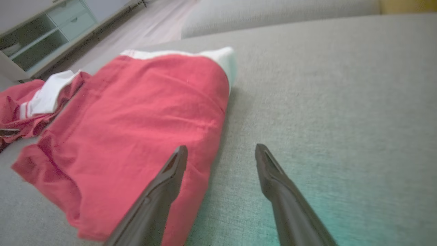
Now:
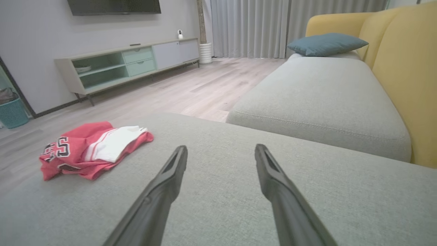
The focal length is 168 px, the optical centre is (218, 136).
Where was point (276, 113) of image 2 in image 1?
[230, 14]
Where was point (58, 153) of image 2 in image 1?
out of view
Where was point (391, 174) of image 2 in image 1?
[354, 23]
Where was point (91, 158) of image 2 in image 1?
[26, 115]
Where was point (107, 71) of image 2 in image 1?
[40, 43]
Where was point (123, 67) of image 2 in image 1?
[57, 32]
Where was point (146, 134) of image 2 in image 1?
[81, 74]
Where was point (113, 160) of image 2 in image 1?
[51, 110]
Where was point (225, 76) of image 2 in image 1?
[178, 7]
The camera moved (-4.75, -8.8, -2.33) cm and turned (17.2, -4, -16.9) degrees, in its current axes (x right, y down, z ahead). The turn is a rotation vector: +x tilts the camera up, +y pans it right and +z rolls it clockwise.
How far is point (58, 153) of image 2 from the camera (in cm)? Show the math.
Match in image 1: out of view, so can't triangulate
Depth by eye ≈ 30.6 cm
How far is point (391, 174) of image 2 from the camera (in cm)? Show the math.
Match in image 1: (354, 23)
Lens distortion: too large to triangulate
Depth by eye ≈ 26.9 cm
